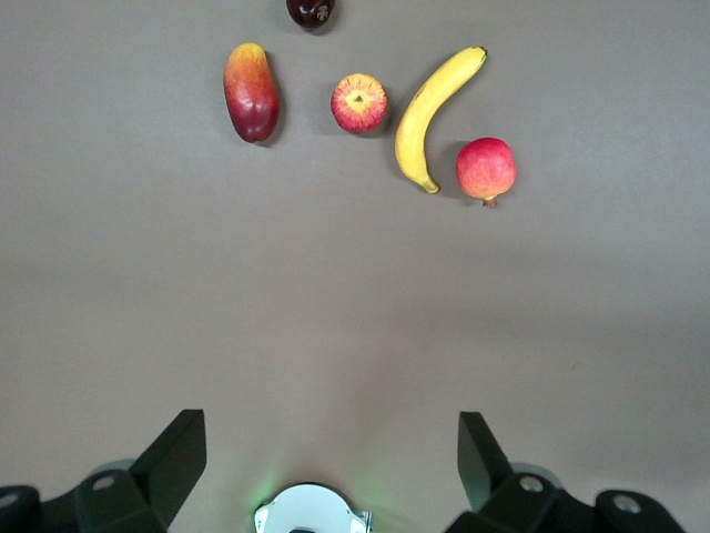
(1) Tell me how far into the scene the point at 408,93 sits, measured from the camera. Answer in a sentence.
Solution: Relative to the camera, the point at 408,93 sits at a depth of 58.2 centimetres.
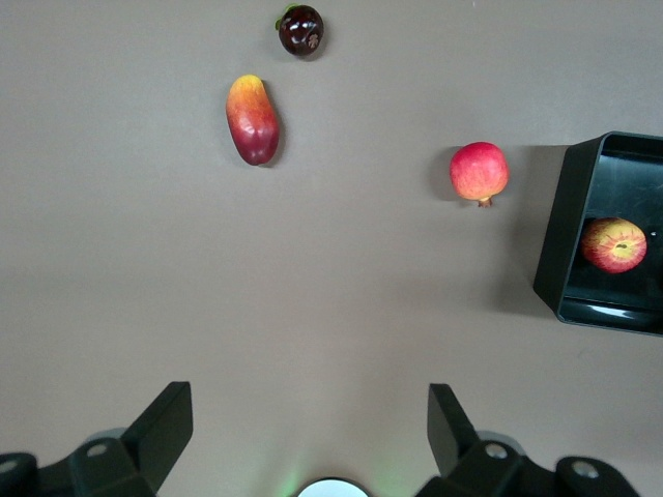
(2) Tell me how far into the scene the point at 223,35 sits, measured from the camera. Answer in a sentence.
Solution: Relative to the camera, the point at 223,35 sits at a depth of 57.3 centimetres.
